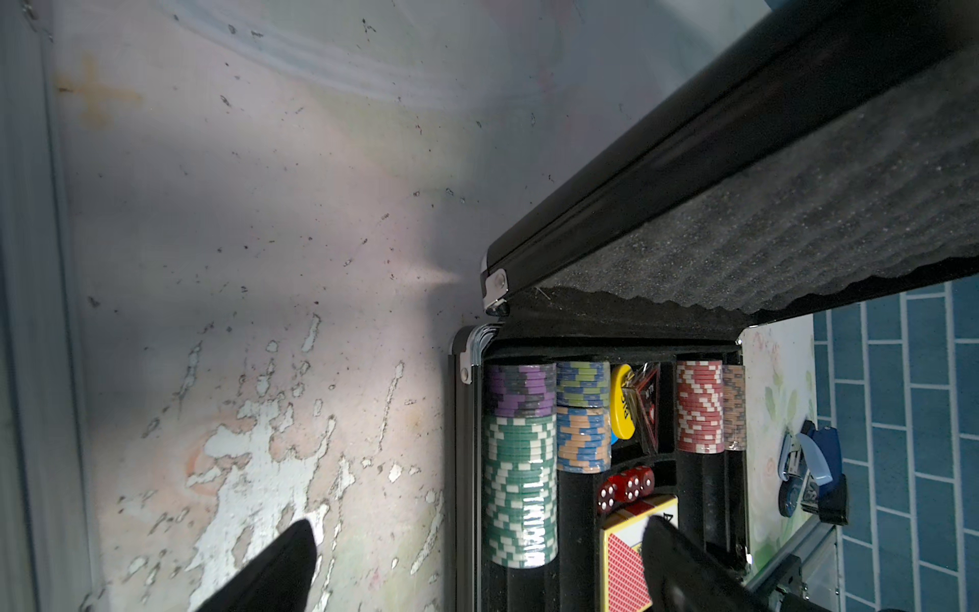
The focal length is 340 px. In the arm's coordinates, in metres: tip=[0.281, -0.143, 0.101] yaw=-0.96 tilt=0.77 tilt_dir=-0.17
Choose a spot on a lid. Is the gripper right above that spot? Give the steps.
Lid: at (787, 194)
Spot straight below the gripper: (379, 433)
Offset right in the picture ≈ 0.068 m
Offset up in the picture ≈ 0.082 m
Picture right, in the arm's axes = (cos(yaw), sin(yaw)) = (cos(-0.96), sin(-0.96)) = (0.574, -0.819)
Picture up, in the arm's axes = (-sin(yaw), cos(yaw)) = (0.819, 0.574)
Move = offset right · picture right + offset up · picture up = 0.068 · (0.574, -0.819) + 0.082 · (0.819, 0.574) = (0.106, -0.009) m
Target = tip + move = (0.281, -0.143) + (0.106, -0.009) = (0.387, -0.152) m
Distance to move = √(0.106² + (-0.009)²) = 0.106 m
Lined up (within 0.02 m)? 0.106 ≥ 0.02, so no
